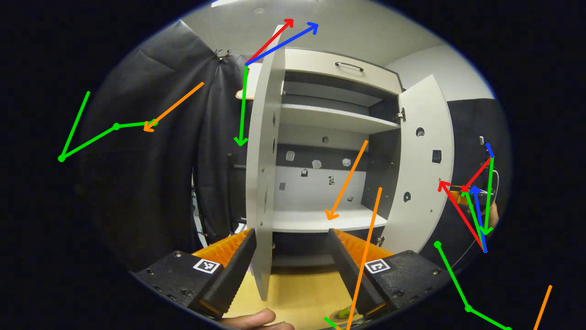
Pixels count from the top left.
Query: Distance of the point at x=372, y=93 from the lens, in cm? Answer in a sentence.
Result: I'd estimate 48.1 centimeters.
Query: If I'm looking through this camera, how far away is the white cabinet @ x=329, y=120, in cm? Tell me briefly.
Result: 53.7 centimeters.
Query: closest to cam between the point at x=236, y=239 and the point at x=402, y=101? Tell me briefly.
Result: The point at x=236, y=239, by the look of it.
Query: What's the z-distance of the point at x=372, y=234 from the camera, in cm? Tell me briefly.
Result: Maybe 52.3 centimeters.
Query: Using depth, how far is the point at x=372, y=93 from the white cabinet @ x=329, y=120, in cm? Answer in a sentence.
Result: That's roughly 25.1 centimeters.
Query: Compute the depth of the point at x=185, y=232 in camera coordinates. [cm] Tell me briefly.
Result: Somewhere near 54.0 centimeters.
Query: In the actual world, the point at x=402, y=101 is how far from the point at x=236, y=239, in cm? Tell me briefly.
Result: Estimated: 67.7 centimeters.
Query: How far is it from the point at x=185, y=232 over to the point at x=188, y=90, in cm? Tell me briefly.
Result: Best guess: 79.8 centimeters.
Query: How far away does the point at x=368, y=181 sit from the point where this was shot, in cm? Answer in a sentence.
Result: The camera is 68.2 centimeters from the point at x=368, y=181.
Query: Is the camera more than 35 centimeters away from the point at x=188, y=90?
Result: yes
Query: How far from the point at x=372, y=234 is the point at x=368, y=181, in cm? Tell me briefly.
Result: Roughly 30.8 centimeters.
